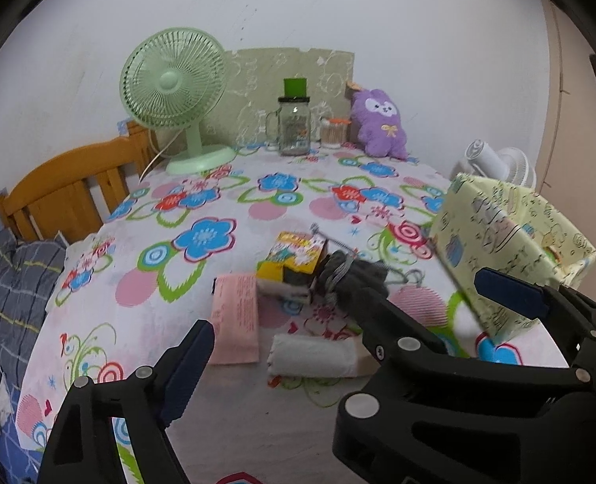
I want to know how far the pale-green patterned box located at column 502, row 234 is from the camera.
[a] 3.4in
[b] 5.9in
[b] 5.9in
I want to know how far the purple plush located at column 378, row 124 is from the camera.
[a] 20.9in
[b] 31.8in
[a] 20.9in
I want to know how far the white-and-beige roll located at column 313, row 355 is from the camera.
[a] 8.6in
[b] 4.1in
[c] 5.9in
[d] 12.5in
[c] 5.9in
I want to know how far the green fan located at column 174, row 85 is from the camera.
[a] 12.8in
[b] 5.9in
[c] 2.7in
[a] 12.8in
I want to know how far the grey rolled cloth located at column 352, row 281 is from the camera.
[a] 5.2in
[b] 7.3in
[b] 7.3in
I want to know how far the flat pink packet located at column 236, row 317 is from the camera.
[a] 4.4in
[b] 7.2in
[b] 7.2in
